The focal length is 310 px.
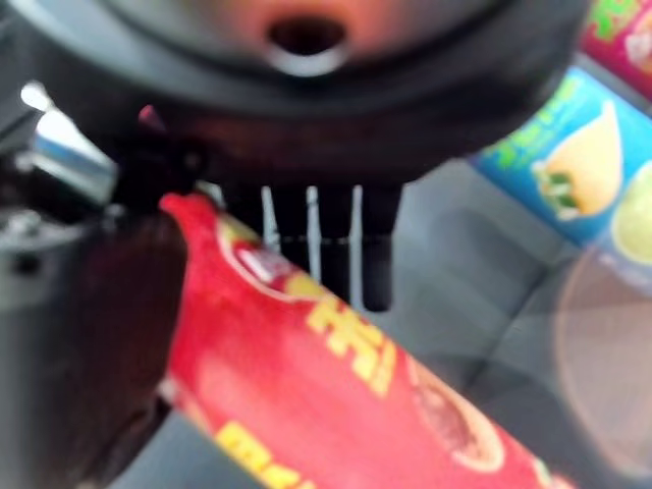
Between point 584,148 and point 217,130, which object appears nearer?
point 217,130

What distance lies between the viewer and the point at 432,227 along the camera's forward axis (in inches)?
10.45

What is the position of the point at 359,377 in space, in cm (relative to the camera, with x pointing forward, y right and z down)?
(8.0, 0.9, 3.2)

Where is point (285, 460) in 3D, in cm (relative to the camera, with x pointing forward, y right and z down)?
(7.5, -0.9, 5.0)

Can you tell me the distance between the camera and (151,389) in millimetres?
76

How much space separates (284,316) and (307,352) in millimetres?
11

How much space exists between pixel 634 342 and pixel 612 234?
1.90 inches

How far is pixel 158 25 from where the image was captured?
42mm

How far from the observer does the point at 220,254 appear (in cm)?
8.6

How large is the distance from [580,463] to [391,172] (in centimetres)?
12.7

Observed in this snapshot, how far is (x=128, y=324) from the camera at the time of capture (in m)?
0.07

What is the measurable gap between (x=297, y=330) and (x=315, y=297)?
0.01m

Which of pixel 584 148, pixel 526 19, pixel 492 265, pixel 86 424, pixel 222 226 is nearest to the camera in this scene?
pixel 526 19

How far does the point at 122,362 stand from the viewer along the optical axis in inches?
2.64

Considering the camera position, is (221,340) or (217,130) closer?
(217,130)

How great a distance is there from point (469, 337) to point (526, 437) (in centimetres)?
10.7

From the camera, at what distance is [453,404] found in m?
0.09

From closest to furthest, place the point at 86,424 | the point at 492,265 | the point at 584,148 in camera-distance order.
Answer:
the point at 86,424 → the point at 584,148 → the point at 492,265

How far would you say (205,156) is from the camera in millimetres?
67

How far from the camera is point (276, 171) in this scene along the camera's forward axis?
7.4 cm

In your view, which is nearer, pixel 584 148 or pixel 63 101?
pixel 63 101

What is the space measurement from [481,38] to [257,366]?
79mm

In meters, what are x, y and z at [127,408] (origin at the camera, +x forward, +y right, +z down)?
(0.071, -0.046, 0.036)
